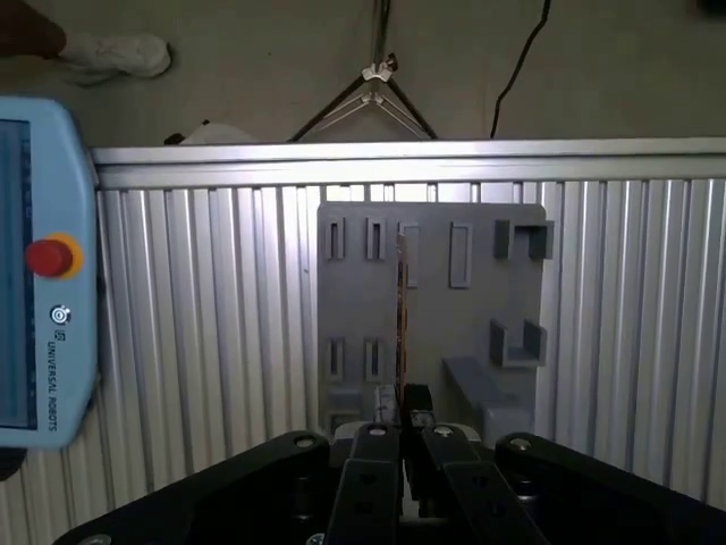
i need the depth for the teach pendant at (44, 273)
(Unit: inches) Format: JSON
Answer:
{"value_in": 13.6}
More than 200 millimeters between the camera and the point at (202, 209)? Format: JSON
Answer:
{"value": true}
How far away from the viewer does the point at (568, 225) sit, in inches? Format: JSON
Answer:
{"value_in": 16.3}
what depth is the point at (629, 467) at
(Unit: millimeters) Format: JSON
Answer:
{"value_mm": 445}
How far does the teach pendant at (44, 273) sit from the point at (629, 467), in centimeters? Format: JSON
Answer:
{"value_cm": 56.0}
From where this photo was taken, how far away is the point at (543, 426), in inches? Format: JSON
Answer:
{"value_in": 17.3}
